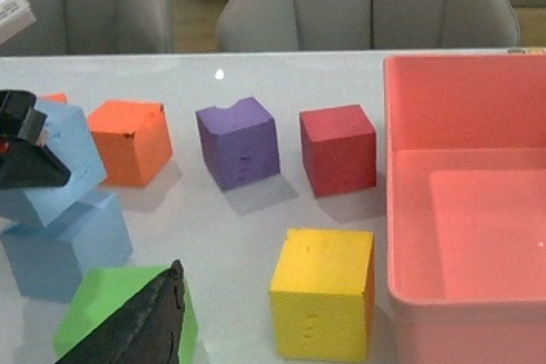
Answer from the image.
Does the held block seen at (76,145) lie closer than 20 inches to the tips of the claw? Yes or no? yes
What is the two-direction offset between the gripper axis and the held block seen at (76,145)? left by 8.1 inches and down by 5.7 inches
